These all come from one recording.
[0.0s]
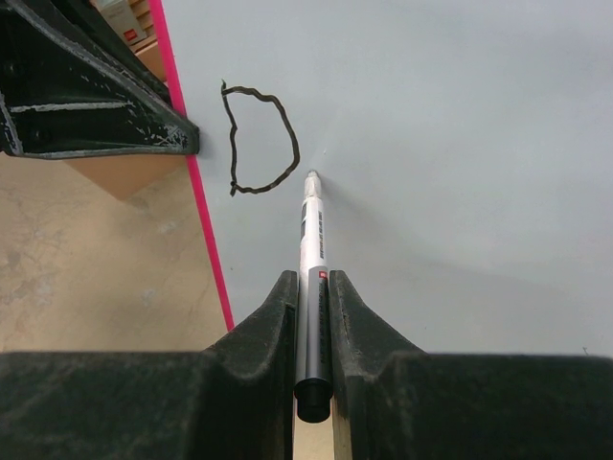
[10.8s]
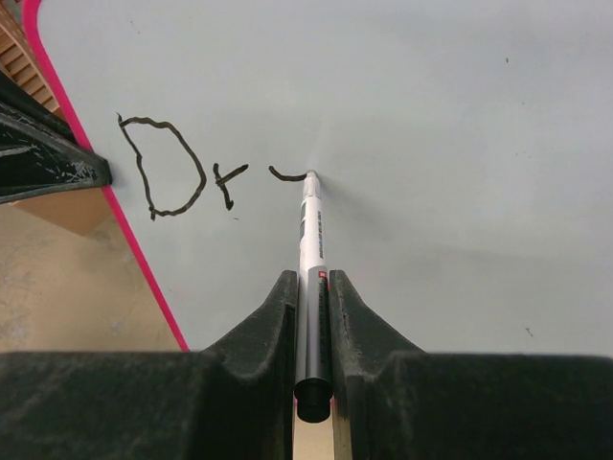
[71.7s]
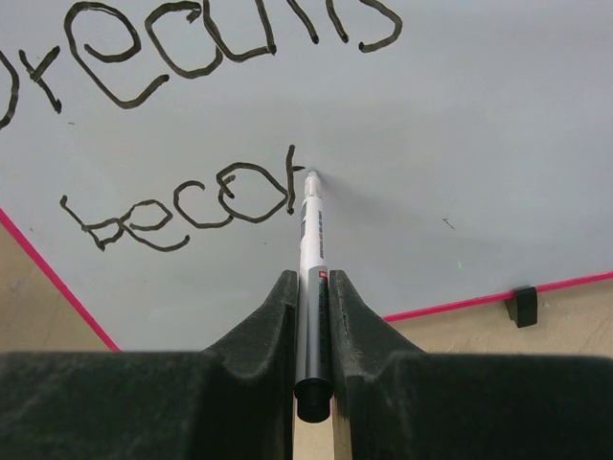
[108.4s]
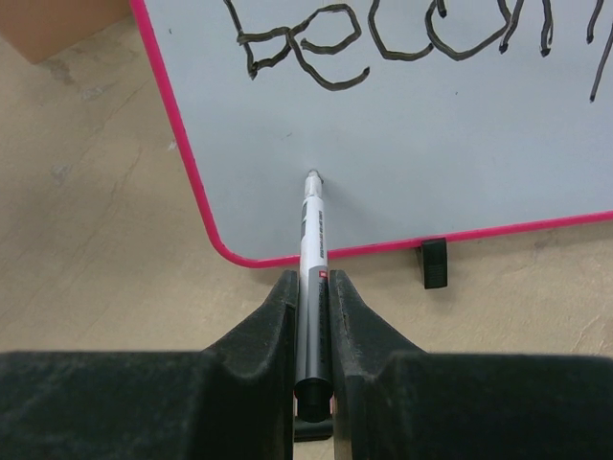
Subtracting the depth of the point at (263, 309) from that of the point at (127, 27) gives 24.3cm.
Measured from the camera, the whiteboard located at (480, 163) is 20.8cm away.
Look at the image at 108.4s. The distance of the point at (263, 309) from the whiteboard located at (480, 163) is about 15.3cm.
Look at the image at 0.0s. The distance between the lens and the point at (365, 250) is 23.7cm.
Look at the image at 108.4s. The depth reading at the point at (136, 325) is 26.8cm.
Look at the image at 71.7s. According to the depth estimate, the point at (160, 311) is 27.1cm from the camera.
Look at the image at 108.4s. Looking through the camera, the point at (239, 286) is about 26.9cm away.
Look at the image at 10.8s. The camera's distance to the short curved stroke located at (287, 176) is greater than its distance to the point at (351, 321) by 12.3cm.
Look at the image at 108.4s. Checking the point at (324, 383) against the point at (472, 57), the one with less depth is the point at (324, 383).
